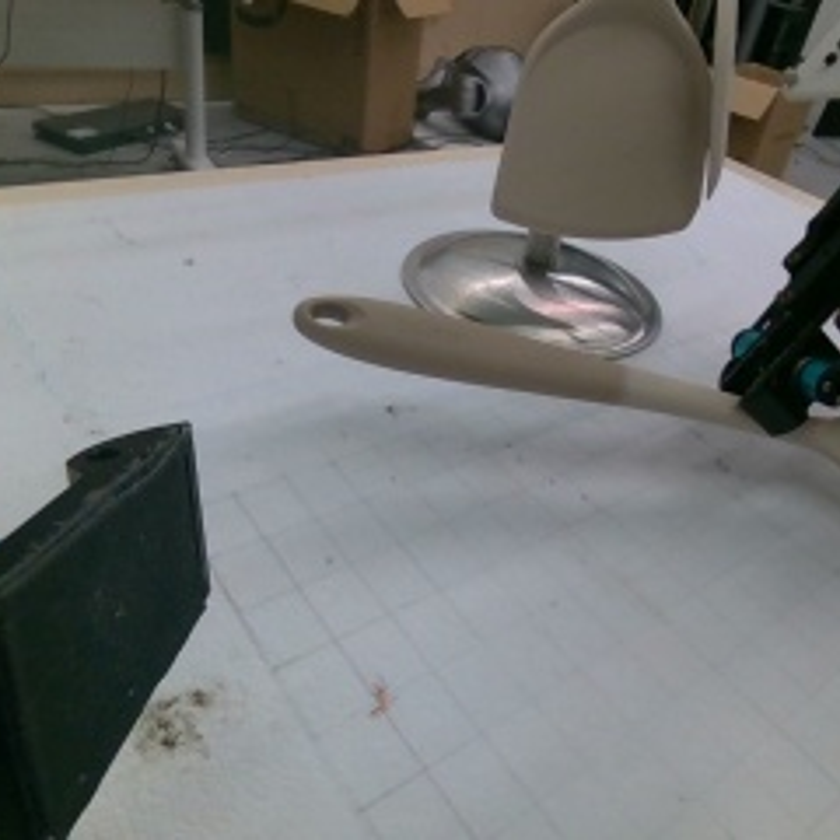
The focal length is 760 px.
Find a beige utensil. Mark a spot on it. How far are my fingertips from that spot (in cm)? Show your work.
Where the fingertips would meet: at (534, 469), depth ≈ 11.4 cm
Beige utensil: at (610, 120), depth ≈ 32.4 cm
Ahead = object depth − fingertip depth = 32.4 − 11.4 = 21.0 cm
Right of the fingertips ≈ 5.1 cm
Down from the fingertips ≈ -13.5 cm
Distance = √(ahead² + right² + down²) = √(21.0² + 5.1² + (-13.5)²) = 25.5 cm
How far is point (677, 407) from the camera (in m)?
0.297
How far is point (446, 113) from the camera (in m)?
2.655
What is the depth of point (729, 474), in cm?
33.0
